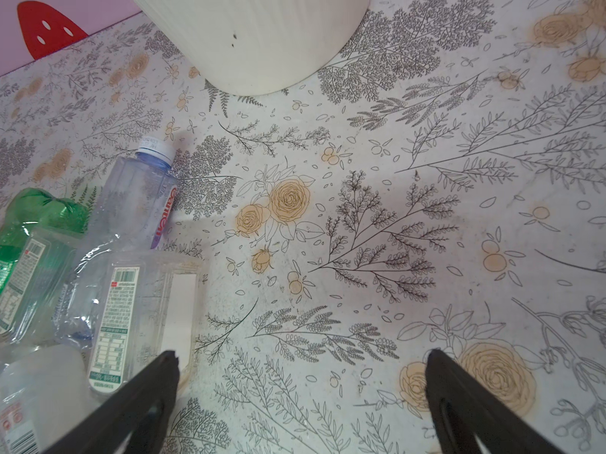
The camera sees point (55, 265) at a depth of 23.1 centimeters.
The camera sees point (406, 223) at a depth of 19.1 centimeters.
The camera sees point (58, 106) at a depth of 40.8 centimeters.
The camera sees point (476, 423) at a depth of 7.0 centimeters.
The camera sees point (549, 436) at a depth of 14.0 centimeters.
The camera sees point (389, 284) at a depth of 18.4 centimeters.
